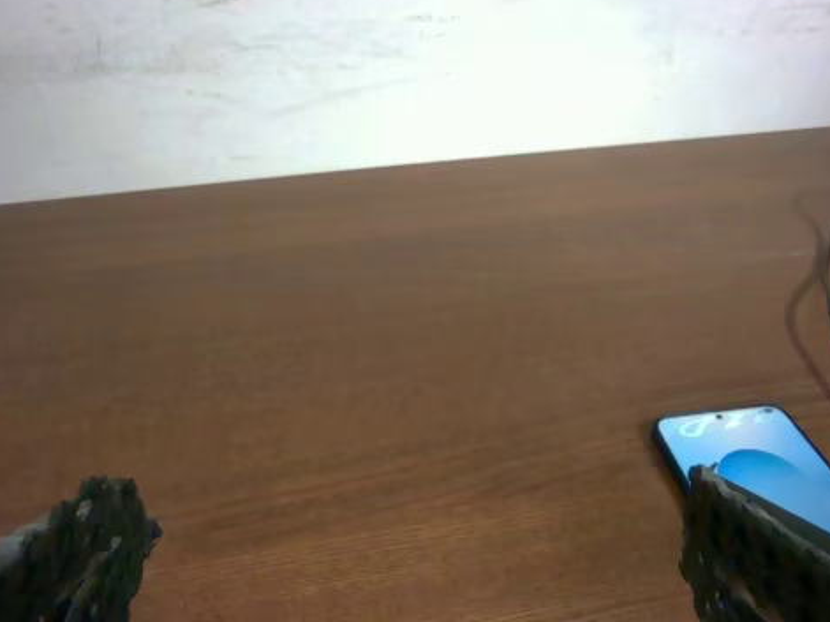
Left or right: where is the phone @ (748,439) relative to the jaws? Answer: Should be right.
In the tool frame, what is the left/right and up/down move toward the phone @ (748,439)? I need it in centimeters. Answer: The gripper should go 17.3 centimeters right and 12.2 centimeters down.
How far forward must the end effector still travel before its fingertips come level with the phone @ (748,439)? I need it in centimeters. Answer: 16.6 centimeters in the pointing direction.
